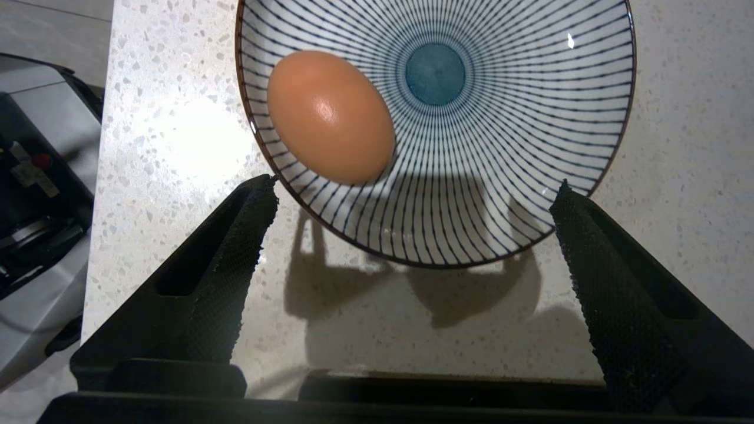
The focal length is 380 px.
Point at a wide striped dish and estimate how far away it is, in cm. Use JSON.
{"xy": [501, 75], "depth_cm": 18.8}
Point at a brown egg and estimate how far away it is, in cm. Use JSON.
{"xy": [331, 118], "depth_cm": 13.9}
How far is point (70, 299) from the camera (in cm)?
74.0
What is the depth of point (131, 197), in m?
0.17
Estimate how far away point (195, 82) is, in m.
0.17
